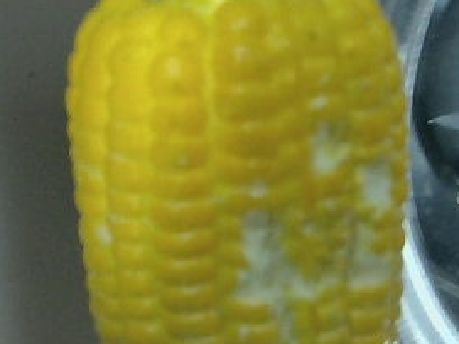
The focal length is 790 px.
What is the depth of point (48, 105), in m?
0.34
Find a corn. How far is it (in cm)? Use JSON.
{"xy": [235, 98], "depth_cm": 10.2}
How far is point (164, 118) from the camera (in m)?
0.10
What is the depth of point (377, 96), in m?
0.11
